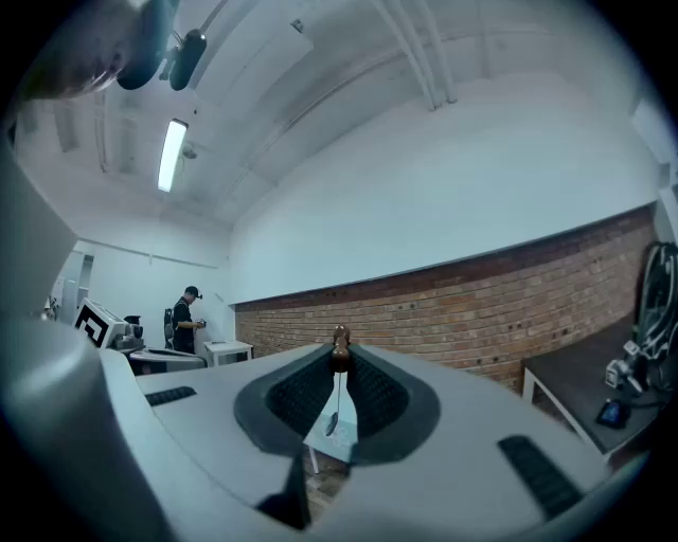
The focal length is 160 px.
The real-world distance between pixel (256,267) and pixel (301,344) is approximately 47.2 in.
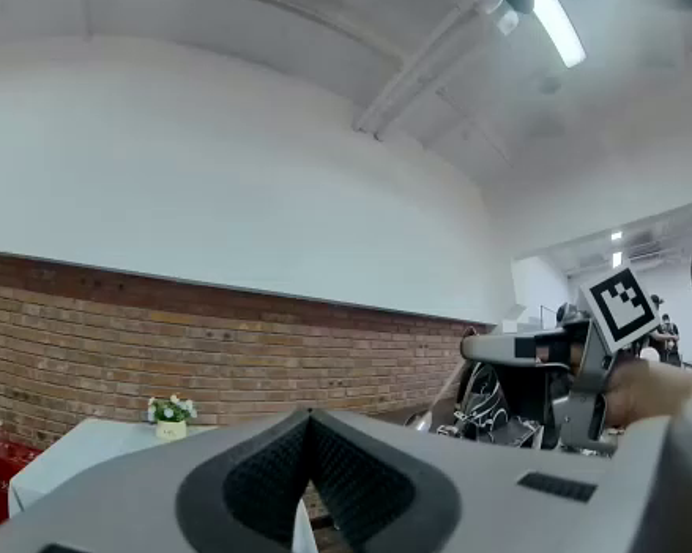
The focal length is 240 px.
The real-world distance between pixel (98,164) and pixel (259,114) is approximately 36.5 in.
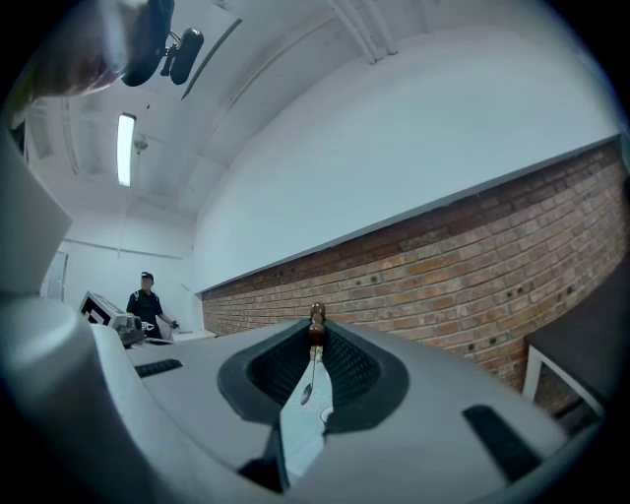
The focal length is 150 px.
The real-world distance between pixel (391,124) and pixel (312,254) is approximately 33.9 in.
